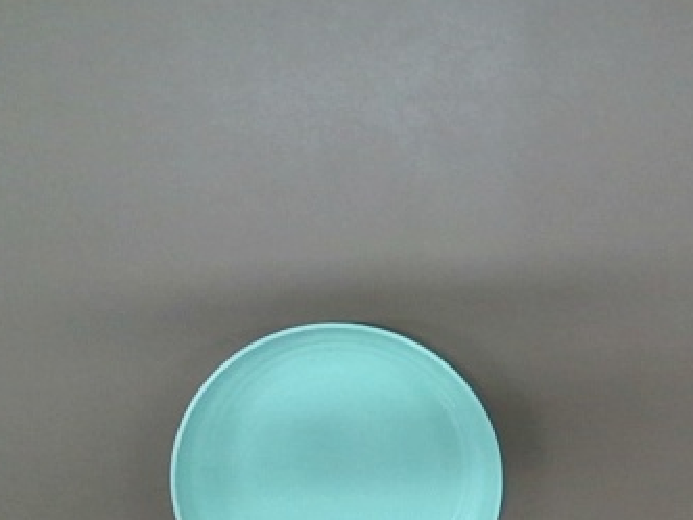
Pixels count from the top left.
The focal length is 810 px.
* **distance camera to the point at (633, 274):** 479 mm
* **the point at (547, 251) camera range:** 481 mm
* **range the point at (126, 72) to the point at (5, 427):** 230 mm
